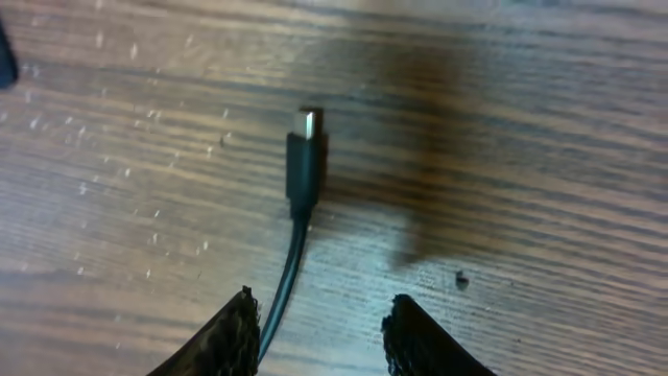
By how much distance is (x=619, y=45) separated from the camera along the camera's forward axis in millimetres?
79

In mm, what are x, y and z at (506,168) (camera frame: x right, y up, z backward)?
(49, 5, -94)

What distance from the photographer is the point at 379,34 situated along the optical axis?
0.090m

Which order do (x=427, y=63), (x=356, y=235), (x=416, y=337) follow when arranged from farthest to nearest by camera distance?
(x=356, y=235) → (x=427, y=63) → (x=416, y=337)

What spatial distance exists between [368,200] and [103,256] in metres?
0.116

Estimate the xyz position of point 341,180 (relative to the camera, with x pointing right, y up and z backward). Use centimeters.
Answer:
(0.3, 0.2, -10.6)

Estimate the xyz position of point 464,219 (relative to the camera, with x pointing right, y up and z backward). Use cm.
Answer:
(4.0, -1.0, -10.1)

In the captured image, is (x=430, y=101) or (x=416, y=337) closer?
(x=416, y=337)

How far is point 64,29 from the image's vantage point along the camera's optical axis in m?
0.111

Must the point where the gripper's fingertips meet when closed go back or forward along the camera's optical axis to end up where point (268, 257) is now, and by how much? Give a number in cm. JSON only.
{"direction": "forward", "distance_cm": 2.7}

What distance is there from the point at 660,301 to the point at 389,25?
4.28 inches

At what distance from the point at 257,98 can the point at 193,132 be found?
0.026 metres

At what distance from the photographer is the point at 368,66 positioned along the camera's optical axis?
93mm

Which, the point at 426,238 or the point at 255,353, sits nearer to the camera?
the point at 255,353

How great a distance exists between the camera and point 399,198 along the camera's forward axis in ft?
0.340

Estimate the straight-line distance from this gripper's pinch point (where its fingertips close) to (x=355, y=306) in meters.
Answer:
0.028

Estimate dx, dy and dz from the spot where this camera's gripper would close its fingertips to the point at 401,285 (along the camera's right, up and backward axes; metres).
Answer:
(0.024, 0.002, -0.019)

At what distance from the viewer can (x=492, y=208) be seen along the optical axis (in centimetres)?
9.8

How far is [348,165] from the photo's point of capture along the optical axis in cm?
10.4

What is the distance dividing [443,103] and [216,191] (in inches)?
3.11

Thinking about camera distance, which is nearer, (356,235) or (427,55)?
(427,55)

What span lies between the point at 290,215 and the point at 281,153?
0.022 m

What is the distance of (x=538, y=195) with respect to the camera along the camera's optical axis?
0.094 m

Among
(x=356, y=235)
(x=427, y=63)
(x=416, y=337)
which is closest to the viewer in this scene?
(x=416, y=337)

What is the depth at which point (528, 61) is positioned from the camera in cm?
8.4

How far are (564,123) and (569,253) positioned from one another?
0.038 m

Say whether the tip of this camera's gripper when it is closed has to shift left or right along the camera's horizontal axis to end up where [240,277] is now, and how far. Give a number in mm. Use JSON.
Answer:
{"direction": "left", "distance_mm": 34}
